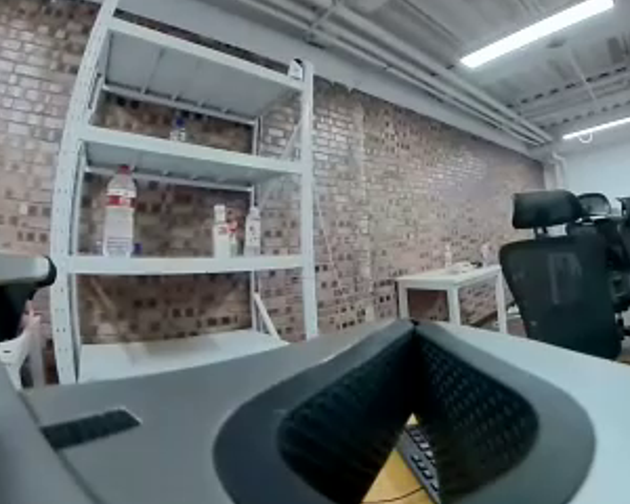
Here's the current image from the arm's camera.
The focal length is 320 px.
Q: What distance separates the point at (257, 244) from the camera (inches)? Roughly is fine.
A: 58 in
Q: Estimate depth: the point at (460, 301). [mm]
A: 2970 mm
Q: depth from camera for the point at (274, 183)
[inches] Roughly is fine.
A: 80 in
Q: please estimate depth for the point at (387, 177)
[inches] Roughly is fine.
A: 98 in
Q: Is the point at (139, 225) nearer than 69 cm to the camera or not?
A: no
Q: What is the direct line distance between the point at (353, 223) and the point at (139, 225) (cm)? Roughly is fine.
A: 135 cm
